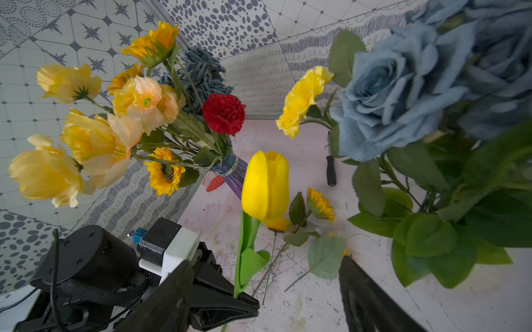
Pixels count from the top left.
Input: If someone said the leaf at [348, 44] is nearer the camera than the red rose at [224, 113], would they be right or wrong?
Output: right
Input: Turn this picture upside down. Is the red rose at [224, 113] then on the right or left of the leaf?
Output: right
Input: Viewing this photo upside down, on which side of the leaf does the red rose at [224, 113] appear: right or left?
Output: right
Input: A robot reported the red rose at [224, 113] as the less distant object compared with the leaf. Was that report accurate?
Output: no
